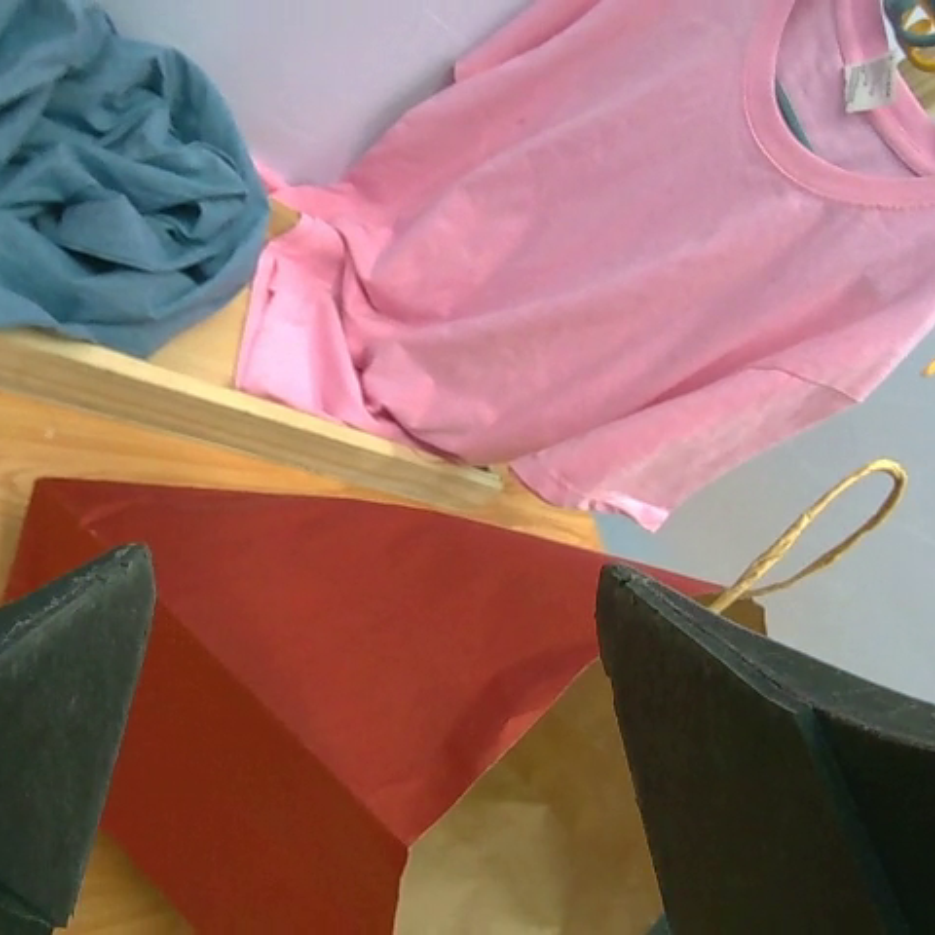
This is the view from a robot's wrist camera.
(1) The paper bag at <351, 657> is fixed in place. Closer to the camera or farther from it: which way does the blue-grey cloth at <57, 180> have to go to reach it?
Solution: closer
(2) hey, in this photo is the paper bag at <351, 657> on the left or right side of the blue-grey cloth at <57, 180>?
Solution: right
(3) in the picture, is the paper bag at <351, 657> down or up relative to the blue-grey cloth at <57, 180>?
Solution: down
